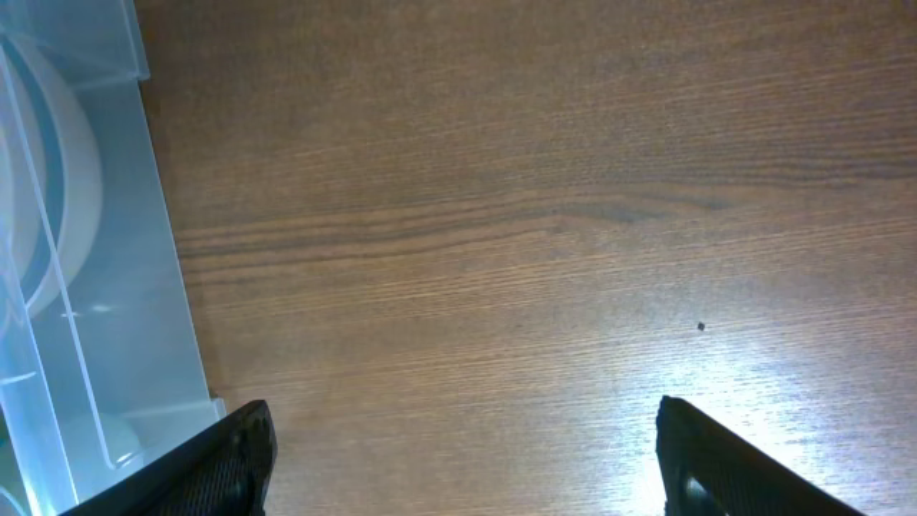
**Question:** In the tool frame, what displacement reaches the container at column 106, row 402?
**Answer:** 23.0 cm to the left, 14.2 cm down, 16.3 cm forward

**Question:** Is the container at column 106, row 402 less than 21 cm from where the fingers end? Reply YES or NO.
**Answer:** NO

